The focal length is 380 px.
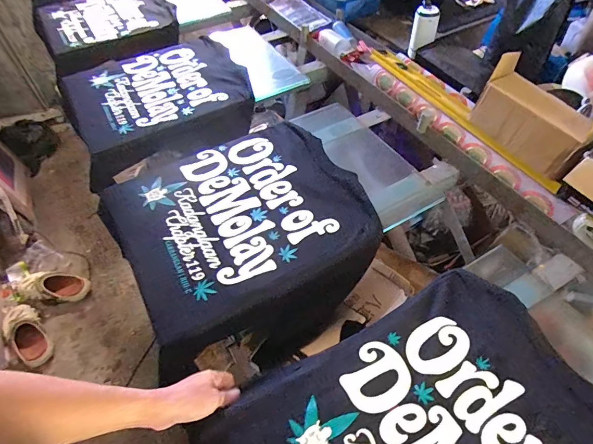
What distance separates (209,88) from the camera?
108.7 cm

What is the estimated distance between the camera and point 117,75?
1.146 m

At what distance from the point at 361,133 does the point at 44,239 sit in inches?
71.76

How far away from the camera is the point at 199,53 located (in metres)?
1.243

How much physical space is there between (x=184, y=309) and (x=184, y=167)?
0.362m

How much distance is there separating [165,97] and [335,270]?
2.426 feet

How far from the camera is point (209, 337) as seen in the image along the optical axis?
66.1 cm

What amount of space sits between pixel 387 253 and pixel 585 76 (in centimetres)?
69.7

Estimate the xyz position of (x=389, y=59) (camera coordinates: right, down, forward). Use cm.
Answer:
(26.4, -45.9, 105.5)

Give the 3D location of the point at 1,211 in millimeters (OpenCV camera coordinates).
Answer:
(-1386, -48, 1851)

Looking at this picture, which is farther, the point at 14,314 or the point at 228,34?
the point at 14,314

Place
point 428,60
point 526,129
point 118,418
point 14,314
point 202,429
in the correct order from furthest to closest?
point 14,314 → point 428,60 → point 526,129 → point 202,429 → point 118,418

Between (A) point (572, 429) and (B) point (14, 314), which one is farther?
(B) point (14, 314)

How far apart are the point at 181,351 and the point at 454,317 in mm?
458

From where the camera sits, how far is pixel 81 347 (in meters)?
1.586

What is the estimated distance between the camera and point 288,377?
1.875 feet

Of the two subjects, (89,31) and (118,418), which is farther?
(89,31)

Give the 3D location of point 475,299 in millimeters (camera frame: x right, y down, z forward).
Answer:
(295, 127, 609)

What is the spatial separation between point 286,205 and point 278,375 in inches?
13.36

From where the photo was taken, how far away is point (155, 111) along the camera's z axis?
41.64 inches

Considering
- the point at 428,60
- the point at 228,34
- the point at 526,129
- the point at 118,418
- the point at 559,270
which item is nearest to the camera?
the point at 118,418

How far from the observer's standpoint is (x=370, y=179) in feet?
3.174

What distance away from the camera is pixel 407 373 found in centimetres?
55.7
